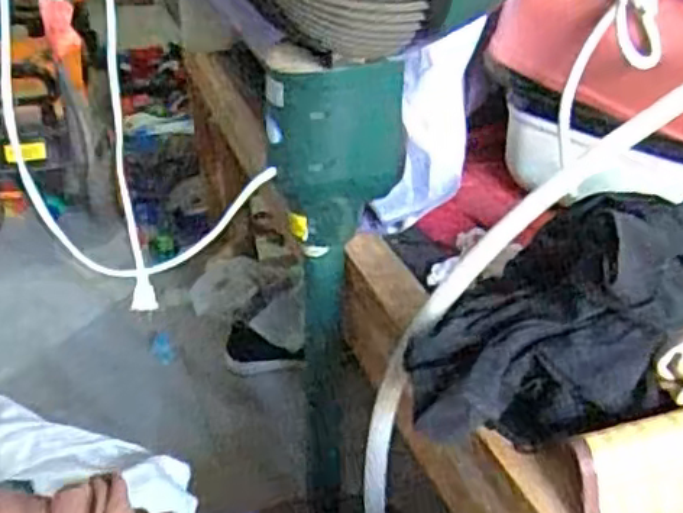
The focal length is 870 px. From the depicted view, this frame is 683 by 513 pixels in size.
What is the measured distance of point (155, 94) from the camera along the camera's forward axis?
2187 mm

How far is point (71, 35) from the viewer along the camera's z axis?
63.1 centimetres

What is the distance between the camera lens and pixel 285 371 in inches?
56.14

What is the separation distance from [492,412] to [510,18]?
1.386ft

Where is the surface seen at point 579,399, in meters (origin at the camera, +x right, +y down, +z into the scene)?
(0.163, 0.098, 0.597)

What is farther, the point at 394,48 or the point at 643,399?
the point at 394,48

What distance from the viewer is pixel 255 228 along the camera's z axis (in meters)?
1.62

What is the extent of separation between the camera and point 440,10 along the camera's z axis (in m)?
0.63

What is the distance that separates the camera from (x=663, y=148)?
70.3cm

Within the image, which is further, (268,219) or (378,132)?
(268,219)

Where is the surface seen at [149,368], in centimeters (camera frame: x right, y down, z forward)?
(-32.9, 19.2, 149.5)

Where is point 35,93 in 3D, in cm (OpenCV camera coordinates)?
(-56.7, -30.2, 161.4)

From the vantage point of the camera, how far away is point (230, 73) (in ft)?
4.22

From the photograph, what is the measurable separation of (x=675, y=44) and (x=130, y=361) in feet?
3.48

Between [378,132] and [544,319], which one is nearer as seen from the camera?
[544,319]

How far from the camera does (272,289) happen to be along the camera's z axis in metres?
1.43

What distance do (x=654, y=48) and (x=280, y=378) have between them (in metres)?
0.89

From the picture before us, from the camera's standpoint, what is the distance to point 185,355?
147.2 cm

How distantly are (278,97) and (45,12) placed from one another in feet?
0.63

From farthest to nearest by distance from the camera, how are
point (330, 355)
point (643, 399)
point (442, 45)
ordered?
1. point (330, 355)
2. point (442, 45)
3. point (643, 399)

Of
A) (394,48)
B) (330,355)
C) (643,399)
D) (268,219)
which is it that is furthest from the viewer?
(268,219)

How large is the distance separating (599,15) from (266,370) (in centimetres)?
85.3

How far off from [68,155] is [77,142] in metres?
0.03
